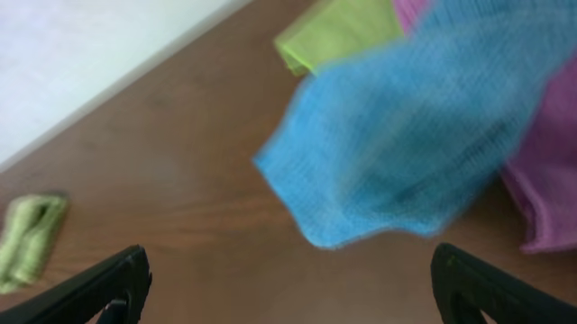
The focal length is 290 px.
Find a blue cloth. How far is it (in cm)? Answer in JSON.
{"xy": [393, 142], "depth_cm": 19.5}
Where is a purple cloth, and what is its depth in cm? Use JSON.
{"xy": [539, 171], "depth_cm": 15.8}
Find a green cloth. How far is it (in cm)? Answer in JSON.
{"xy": [345, 26], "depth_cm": 28.5}
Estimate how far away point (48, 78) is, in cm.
55.4
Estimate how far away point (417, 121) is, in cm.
18.5
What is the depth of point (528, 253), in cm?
17.0
